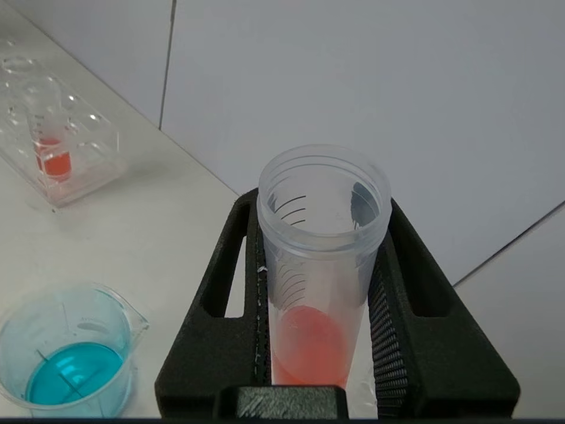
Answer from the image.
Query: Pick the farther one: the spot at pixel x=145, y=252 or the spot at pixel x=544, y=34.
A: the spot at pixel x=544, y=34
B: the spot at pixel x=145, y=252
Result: B
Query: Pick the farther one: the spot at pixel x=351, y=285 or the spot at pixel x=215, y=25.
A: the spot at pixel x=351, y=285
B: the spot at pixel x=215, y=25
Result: B
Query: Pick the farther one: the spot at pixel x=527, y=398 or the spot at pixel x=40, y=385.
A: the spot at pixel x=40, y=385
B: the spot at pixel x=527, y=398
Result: B
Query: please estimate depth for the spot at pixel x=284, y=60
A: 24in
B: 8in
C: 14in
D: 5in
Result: C
